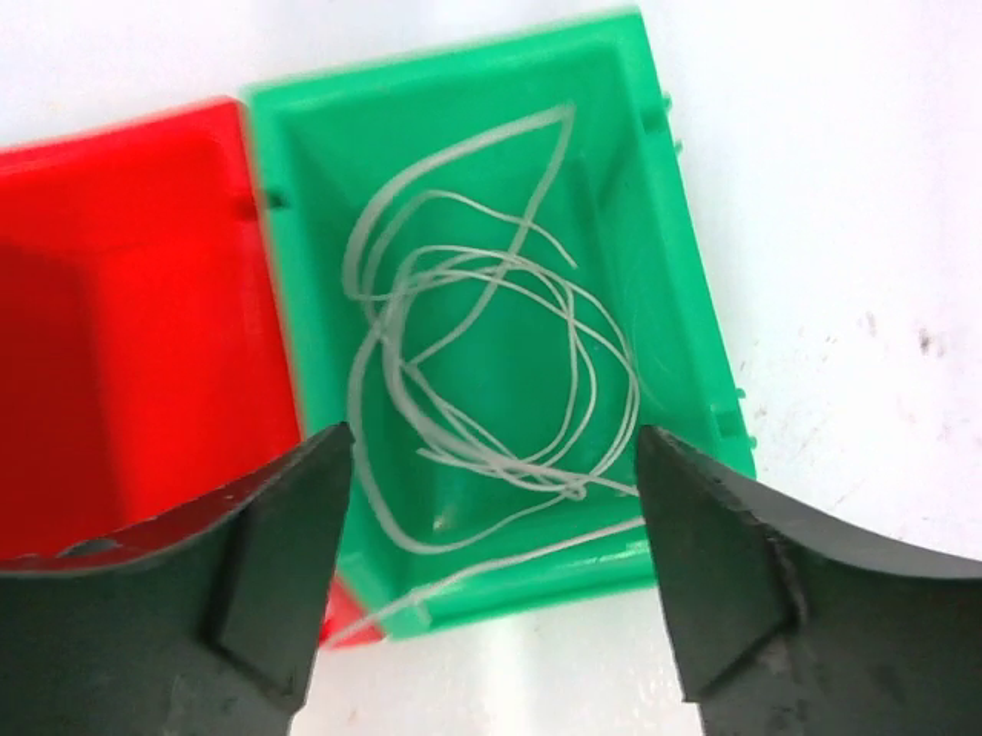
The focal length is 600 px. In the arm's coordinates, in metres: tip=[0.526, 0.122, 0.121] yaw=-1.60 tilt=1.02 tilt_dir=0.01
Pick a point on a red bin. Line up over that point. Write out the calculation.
Red bin: pixel (125, 307)
Where the gripper would land: (500, 434)
Offset right in the image ≈ -0.157 m
Offset up in the image ≈ 0.053 m
Image right, in the arm's axes = (cos(yaw), sin(yaw)) = (cos(-1.60), sin(-1.60)) = (-0.029, -1.000)
Image up, in the arm's axes = (-sin(yaw), cos(yaw)) = (1.000, -0.029)
Move = offset right * image right + offset up * image up = -0.157 * (-0.029, -1.000) + 0.053 * (1.000, -0.029) = (0.058, 0.155) m
Goal = tip + move = (0.526, 0.122) + (0.058, 0.155) = (0.584, 0.277) m
Length of the move = sqrt(0.058^2 + 0.155^2) = 0.165 m
Lined up already (within 0.02 m)? 0.165 >= 0.02, so no
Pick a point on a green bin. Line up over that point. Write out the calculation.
Green bin: pixel (660, 276)
Where the gripper would land: (500, 434)
Offset right in the image ≈ 0.052 m
Offset up in the image ≈ 0.046 m
Image right, in the arm's axes = (cos(yaw), sin(yaw)) = (cos(-1.60), sin(-1.60)) = (-0.029, -1.000)
Image up, in the arm's axes = (-sin(yaw), cos(yaw)) = (1.000, -0.029)
Move = offset right * image right + offset up * image up = 0.052 * (-0.029, -1.000) + 0.046 * (1.000, -0.029) = (0.044, -0.053) m
Goal = tip + move = (0.526, 0.122) + (0.044, -0.053) = (0.570, 0.069) m
Length of the move = sqrt(0.044^2 + (-0.053)^2) = 0.069 m
Lined up already (within 0.02 m)? 0.069 >= 0.02, so no
